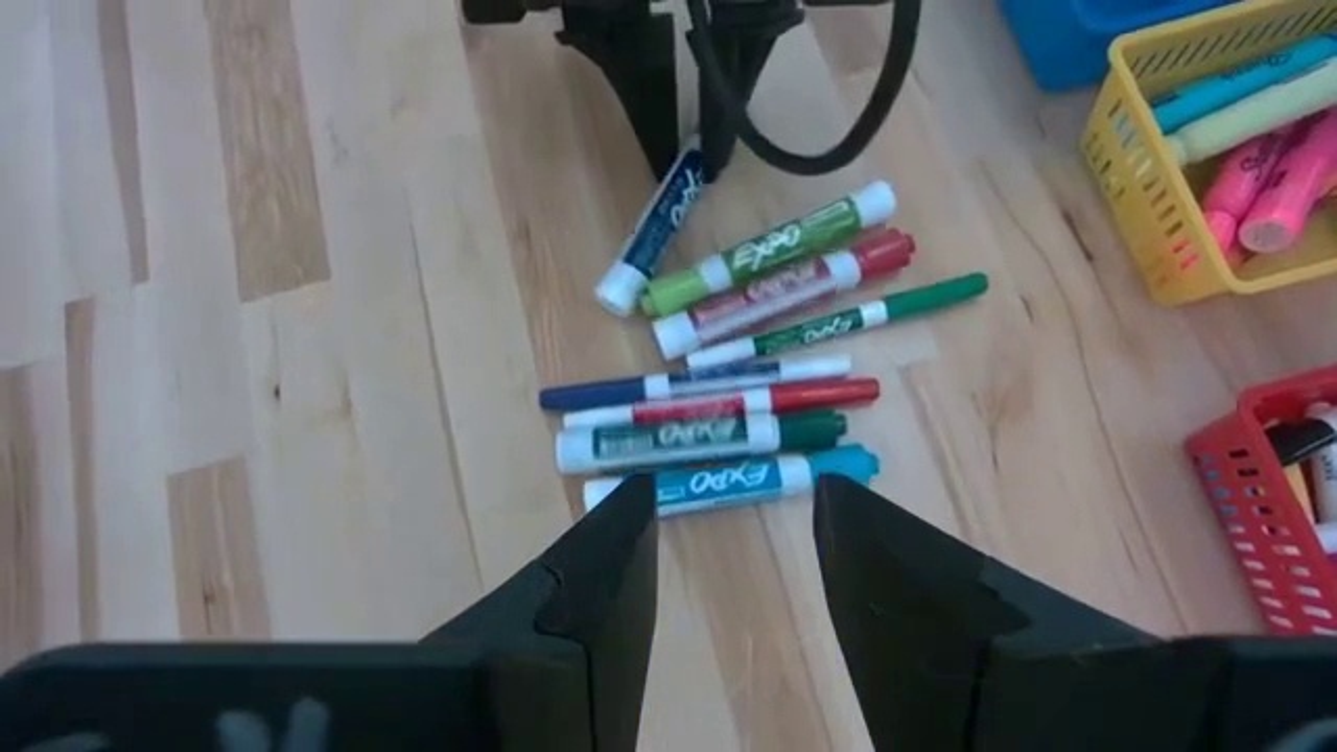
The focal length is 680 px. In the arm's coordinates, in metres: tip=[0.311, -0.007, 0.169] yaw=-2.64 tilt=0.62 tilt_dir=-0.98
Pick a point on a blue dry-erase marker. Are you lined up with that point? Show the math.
Blue dry-erase marker: at (759, 479)
Spot straight below the gripper: (722, 532)
Offset right in the picture ≈ 0.015 m
Offset up in the picture ≈ 0.021 m
Picture right, in the arm's axes = (cos(yaw), sin(yaw)) = (cos(-2.64), sin(-2.64)) = (-0.877, -0.481)
Picture up, in the arm's axes = (-sin(yaw), cos(yaw)) = (0.481, -0.877)
Move = offset right × picture right + offset up × picture up = 0.015 × (-0.877, -0.481) + 0.021 × (0.481, -0.877) = (-0.003, -0.026) m
Target = tip + move = (0.311, -0.007) + (-0.003, -0.026) = (0.308, -0.033) m
Length of the move = √((-0.003)² + (-0.026)²) = 0.026 m
Lined up (within 0.02 m)? 0.026 ≥ 0.02, so no
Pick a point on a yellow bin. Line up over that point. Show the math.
Yellow bin: at (1191, 49)
Spot straight below the gripper: (722, 532)
Offset right in the picture ≈ 0.196 m
Offset up in the picture ≈ 0.196 m
Picture right, in the arm's axes = (cos(yaw), sin(yaw)) = (cos(-2.64), sin(-2.64)) = (-0.877, -0.481)
Picture up, in the arm's axes = (-sin(yaw), cos(yaw)) = (0.481, -0.877)
Move = offset right × picture right + offset up × picture up = 0.196 × (-0.877, -0.481) + 0.196 × (0.481, -0.877) = (-0.078, -0.266) m
Target = tip + move = (0.311, -0.007) + (-0.078, -0.266) = (0.233, -0.273) m
Length of the move = √((-0.078)² + (-0.266)²) = 0.277 m
Lined up before moving (within 0.02 m)? 0.277 ≥ 0.02, so no
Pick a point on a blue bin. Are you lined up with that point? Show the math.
Blue bin: at (1056, 51)
Spot straight below the gripper: (722, 532)
Offset right in the picture ≈ 0.154 m
Offset up in the picture ≈ 0.213 m
Picture right, in the arm's axes = (cos(yaw), sin(yaw)) = (cos(-2.64), sin(-2.64)) = (-0.877, -0.481)
Picture up, in the arm's axes = (-sin(yaw), cos(yaw)) = (0.481, -0.877)
Move = offset right × picture right + offset up × picture up = 0.154 × (-0.877, -0.481) + 0.213 × (0.481, -0.877) = (-0.033, -0.261) m
Target = tip + move = (0.311, -0.007) + (-0.033, -0.261) = (0.278, -0.268) m
Length of the move = √((-0.033)² + (-0.261)²) = 0.263 m
Lined up (within 0.02 m)? 0.263 ≥ 0.02, so no
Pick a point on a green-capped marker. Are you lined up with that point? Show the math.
Green-capped marker: at (907, 303)
Spot straight below the gripper: (722, 532)
Offset right in the picture ≈ 0.082 m
Offset up in the picture ≈ 0.098 m
Picture right, in the arm's axes = (cos(yaw), sin(yaw)) = (cos(-2.64), sin(-2.64)) = (-0.877, -0.481)
Picture up, in the arm's axes = (-sin(yaw), cos(yaw)) = (0.481, -0.877)
Move = offset right × picture right + offset up × picture up = 0.082 × (-0.877, -0.481) + 0.098 × (0.481, -0.877) = (-0.025, -0.125) m
Target = tip + move = (0.311, -0.007) + (-0.025, -0.125) = (0.286, -0.132) m
Length of the move = √((-0.025)² + (-0.125)²) = 0.127 m
Lined up (within 0.02 m)? 0.127 ≥ 0.02, so no
